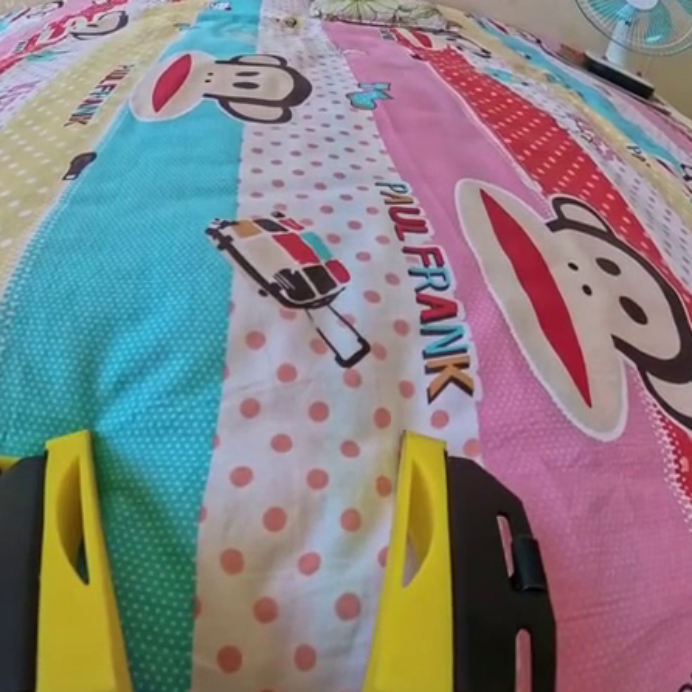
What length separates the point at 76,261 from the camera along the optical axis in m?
0.17

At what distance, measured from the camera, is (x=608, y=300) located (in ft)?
0.72

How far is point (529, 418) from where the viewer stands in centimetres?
15.9

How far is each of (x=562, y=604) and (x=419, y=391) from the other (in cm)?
8.5

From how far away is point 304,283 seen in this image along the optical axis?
0.604ft

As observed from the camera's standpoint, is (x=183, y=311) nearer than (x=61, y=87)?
Yes

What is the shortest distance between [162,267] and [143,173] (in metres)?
0.09

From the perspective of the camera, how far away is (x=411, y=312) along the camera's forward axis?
0.18m

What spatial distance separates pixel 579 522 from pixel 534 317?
0.10 meters

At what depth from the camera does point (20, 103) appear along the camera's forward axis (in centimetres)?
29.5

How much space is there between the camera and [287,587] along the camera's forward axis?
0.337 feet

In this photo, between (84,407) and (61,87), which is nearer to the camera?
(84,407)

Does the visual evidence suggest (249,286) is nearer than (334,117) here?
Yes

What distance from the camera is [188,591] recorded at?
0.312 ft

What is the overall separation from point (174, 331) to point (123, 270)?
44 millimetres

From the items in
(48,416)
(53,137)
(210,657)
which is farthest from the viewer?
(53,137)

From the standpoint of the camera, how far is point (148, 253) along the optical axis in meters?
0.18

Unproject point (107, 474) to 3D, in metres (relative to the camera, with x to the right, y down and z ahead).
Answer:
(-0.070, 0.036, 0.111)

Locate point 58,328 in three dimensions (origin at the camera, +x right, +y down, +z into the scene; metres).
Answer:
(-0.107, -0.011, 0.142)

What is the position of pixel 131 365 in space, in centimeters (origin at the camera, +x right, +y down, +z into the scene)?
(-7.3, 0.5, 13.8)

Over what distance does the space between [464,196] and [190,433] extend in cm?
21.4

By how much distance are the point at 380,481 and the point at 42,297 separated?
14.9cm

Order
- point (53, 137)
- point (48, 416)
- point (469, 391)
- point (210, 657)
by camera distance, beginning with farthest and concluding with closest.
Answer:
point (53, 137)
point (469, 391)
point (48, 416)
point (210, 657)
